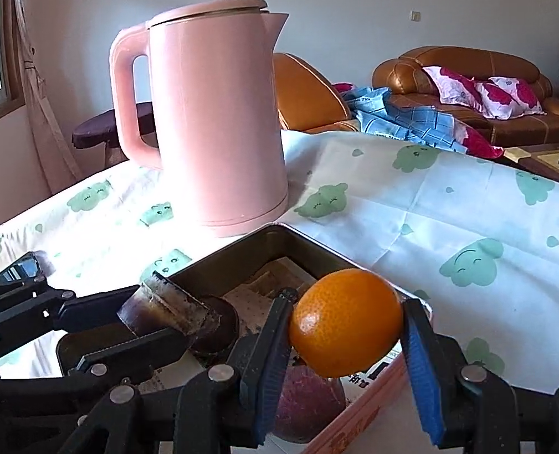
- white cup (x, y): Not found.
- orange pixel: column 345, row 322
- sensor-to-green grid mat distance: Not in the image.
